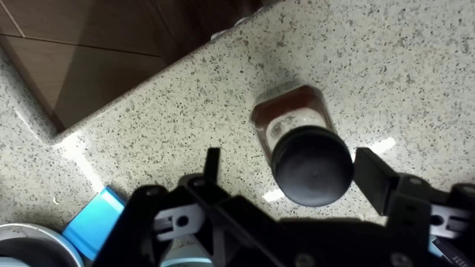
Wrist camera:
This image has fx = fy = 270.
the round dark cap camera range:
13 centimeters
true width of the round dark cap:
4 centimeters
